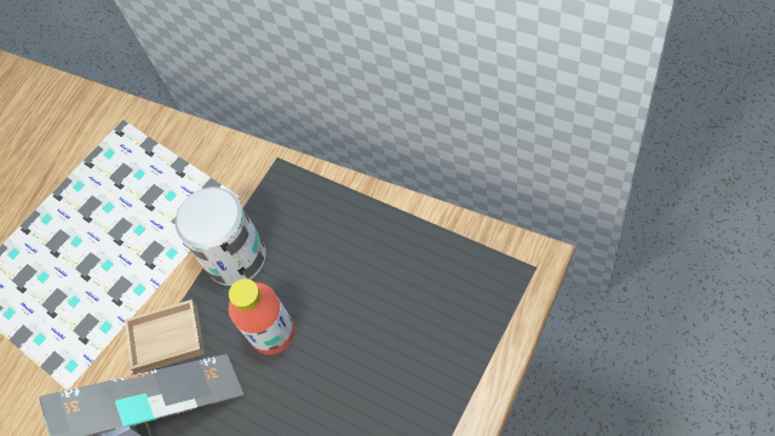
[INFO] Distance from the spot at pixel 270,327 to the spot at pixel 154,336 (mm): 168
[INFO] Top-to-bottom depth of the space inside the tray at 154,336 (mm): 15
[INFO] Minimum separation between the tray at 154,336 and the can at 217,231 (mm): 34
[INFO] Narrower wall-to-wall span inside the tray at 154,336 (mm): 55
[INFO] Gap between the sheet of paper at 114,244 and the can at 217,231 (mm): 17
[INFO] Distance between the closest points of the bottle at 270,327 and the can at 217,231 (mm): 44
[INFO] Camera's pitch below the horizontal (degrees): 62
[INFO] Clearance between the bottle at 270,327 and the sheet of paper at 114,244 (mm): 124
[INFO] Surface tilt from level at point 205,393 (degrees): 33
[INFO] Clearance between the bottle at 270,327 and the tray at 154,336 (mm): 53
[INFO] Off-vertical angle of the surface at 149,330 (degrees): 90
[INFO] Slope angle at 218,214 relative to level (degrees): 0
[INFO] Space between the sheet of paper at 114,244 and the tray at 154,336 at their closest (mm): 6
